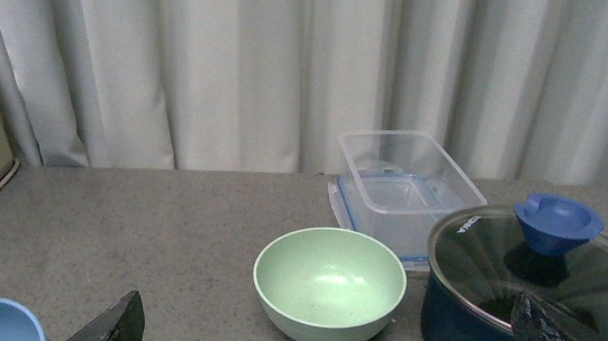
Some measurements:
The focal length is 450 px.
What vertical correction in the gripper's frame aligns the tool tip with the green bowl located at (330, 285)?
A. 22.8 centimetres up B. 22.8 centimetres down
B
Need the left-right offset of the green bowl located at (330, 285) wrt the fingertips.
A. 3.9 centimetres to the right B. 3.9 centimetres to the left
A
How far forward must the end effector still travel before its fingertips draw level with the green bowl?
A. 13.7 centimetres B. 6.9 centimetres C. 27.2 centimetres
C
